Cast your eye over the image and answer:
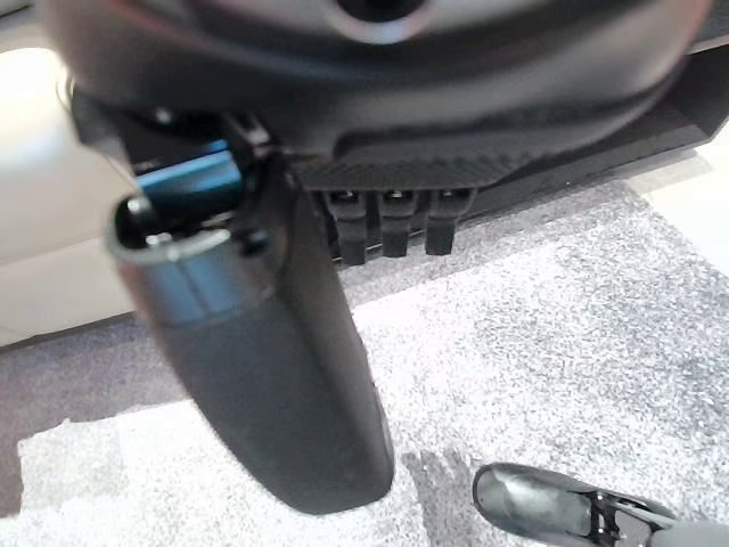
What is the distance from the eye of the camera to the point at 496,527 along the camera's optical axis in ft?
1.199

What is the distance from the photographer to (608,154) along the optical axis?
1.728 feet

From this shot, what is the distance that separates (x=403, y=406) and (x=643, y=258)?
393 millimetres

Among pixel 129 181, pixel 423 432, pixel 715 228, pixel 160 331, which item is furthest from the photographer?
pixel 715 228

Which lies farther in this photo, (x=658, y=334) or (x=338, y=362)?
(x=658, y=334)

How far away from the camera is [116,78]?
0.050 meters

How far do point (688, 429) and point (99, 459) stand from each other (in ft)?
2.378

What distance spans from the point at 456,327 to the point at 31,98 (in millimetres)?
488

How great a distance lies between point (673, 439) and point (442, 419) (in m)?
0.253

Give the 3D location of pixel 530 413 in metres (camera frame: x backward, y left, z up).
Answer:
(-0.412, -0.204, -0.154)

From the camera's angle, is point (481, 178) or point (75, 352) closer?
point (481, 178)

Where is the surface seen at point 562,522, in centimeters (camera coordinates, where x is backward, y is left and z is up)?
(-33.1, -19.6, -23.0)

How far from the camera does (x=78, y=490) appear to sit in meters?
0.444

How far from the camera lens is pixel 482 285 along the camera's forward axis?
0.497 m

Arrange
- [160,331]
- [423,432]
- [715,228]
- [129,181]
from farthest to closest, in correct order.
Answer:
[715,228] > [423,432] > [129,181] > [160,331]

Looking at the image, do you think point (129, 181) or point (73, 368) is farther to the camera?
point (73, 368)

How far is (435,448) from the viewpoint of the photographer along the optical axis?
40.9 cm

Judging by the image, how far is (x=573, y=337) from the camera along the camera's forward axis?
0.444 metres

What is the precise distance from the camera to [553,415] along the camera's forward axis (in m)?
0.407

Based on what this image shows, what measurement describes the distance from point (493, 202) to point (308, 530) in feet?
1.672

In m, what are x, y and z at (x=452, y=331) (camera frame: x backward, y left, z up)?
(-0.473, -0.127, -0.063)

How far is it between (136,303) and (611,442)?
0.490 metres

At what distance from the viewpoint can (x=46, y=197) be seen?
1.063 ft
